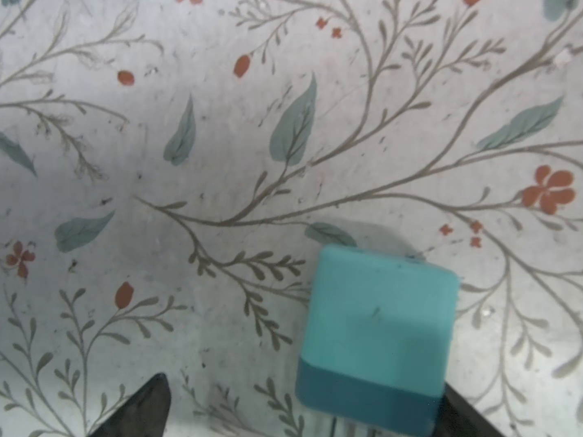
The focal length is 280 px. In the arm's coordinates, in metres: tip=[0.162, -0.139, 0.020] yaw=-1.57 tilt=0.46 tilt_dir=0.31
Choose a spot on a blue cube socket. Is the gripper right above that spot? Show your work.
Blue cube socket: at (373, 358)
Spot straight below the gripper: (296, 369)
Gap right in the image ≈ 0.025 m
Gap up in the image ≈ 0.018 m
Image right, in the arm's axes = (cos(yaw), sin(yaw)) = (cos(-1.57), sin(-1.57)) = (0.001, -1.000)
Image up, in the arm's axes = (-sin(yaw), cos(yaw)) = (1.000, 0.001)
Move = gap right × image right + gap up × image up = 0.025 × (0.001, -1.000) + 0.018 × (1.000, 0.001) = (0.018, -0.025) m
Goal = tip + move = (0.162, -0.139) + (0.018, -0.025) = (0.180, -0.164) m
Length of the move = √(0.018² + (-0.025)²) = 0.031 m
Lined up (within 0.02 m)? 0.031 ≥ 0.02, so no
